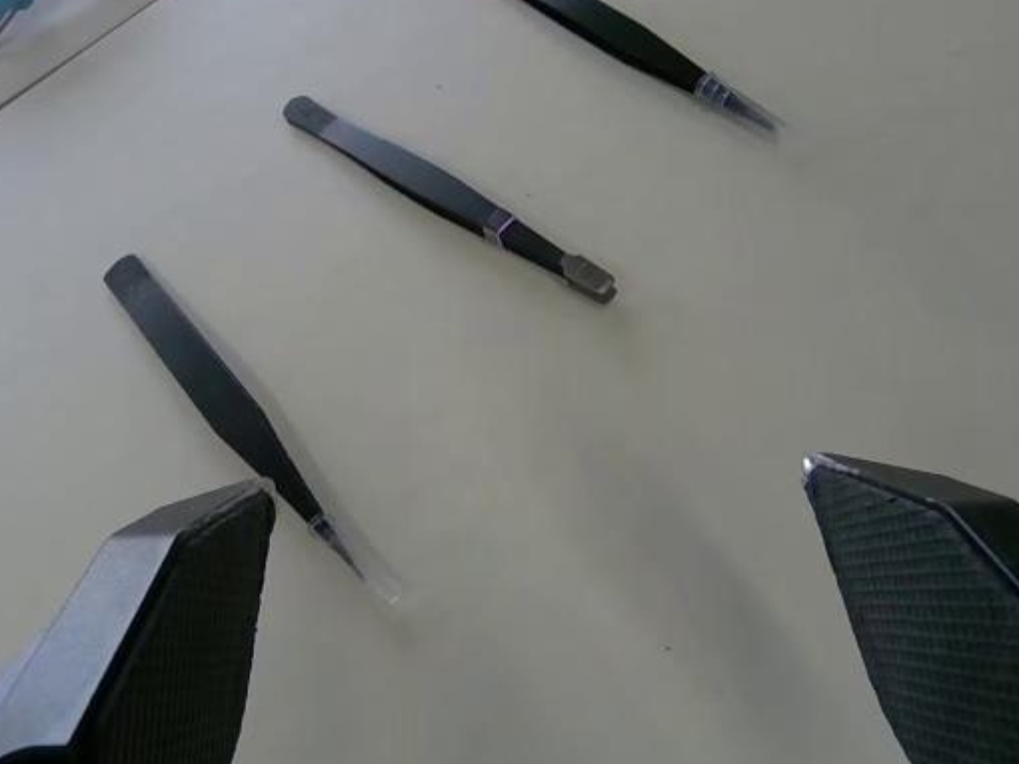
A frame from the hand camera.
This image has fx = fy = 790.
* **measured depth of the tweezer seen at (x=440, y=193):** 199 millimeters
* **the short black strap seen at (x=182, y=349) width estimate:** 12 millimeters
